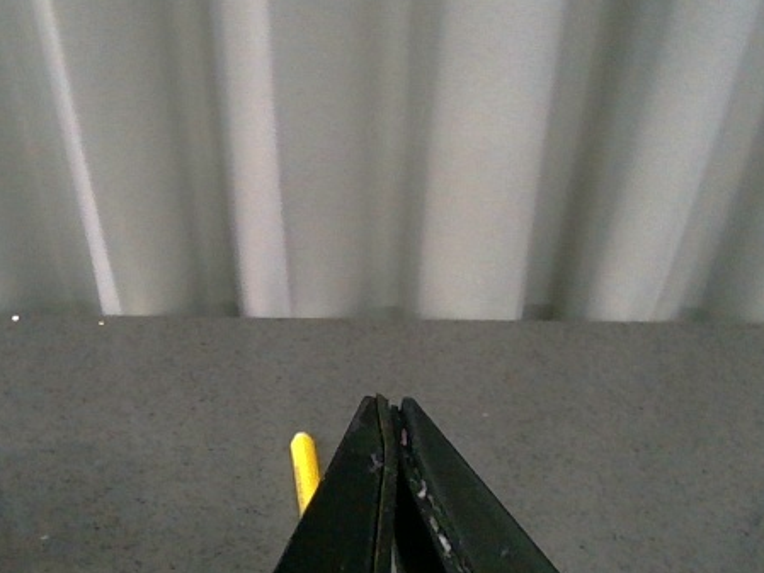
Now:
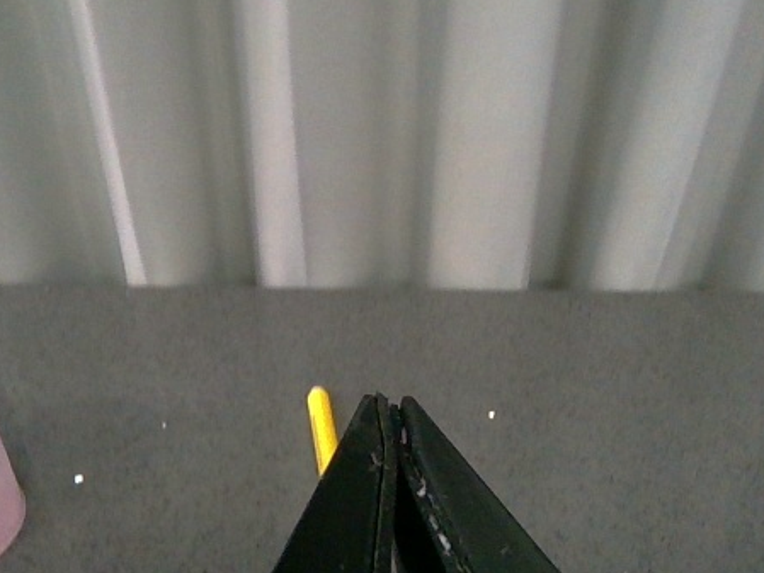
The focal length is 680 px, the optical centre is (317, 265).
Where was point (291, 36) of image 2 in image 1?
[274, 57]
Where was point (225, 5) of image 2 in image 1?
[204, 23]
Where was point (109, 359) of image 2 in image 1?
[80, 398]
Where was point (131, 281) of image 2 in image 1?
[106, 310]
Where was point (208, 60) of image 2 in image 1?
[186, 79]
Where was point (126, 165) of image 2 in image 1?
[99, 191]
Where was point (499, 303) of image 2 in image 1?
[492, 334]
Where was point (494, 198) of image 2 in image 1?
[487, 225]
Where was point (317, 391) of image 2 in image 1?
[301, 437]
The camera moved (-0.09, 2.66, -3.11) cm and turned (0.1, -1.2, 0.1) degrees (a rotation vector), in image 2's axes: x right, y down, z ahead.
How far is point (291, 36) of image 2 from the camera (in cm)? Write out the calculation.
Match in image 1: (274, 57)
Lens distortion: small
Without the rotation = (274, 57) rotated by (-0.1, 1.2, -0.1) degrees = (288, 59)
Parallax in y = 59 - 36 = 23 px
Pixels from centre = 59 - 265 = -206 px
Depth = (focal length * move down - pixels from centre * move ahead) / parallax = (680 * 2.66 - (-206) * (-3.11)) / 23 = (1808.8 - 640.66) / 23 = 1168.14 / 23 = 50.8 cm
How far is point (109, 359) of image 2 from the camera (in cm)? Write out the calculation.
Match in image 1: (80, 398)
Lens distortion: small
Without the rotation = (80, 398) rotated by (-0.1, 1.2, -0.1) degrees = (96, 399)
Parallax in y = 399 - 359 = 40 px
Pixels from centre = 399 - 265 = 134 px
Depth = (focal length * move down - pixels from centre * move ahead) / parallax = (680 * 2.66 - 134 * (-3.11)) / 40 = (1808.8 - (-416.74)) / 40 = 2225.54 / 40 = 55.6 cm
